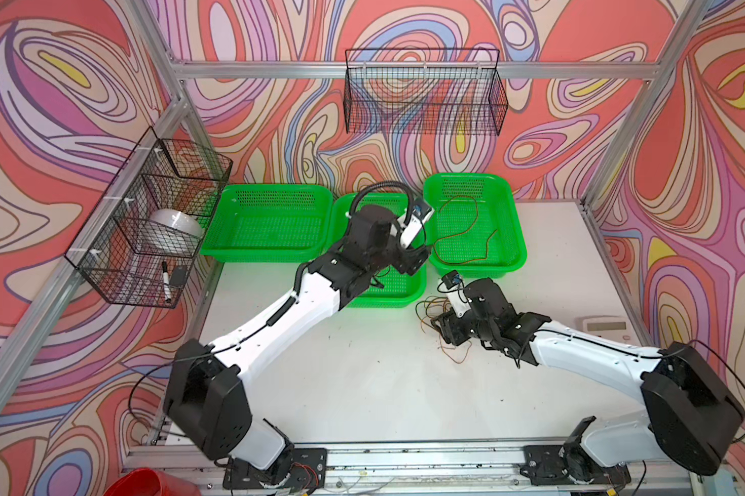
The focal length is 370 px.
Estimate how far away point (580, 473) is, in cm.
66.4
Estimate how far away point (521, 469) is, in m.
0.735
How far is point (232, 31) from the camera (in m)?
0.868
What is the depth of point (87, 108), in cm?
67.8
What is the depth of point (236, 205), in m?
1.170
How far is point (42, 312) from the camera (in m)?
0.557
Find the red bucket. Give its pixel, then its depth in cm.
(159, 494), 59.4 cm
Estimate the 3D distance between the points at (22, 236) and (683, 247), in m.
1.270
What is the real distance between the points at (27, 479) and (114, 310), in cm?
28.4
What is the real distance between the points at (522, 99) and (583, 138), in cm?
25.2
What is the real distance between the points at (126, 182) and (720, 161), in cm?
121.3
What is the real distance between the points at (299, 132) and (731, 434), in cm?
107.8
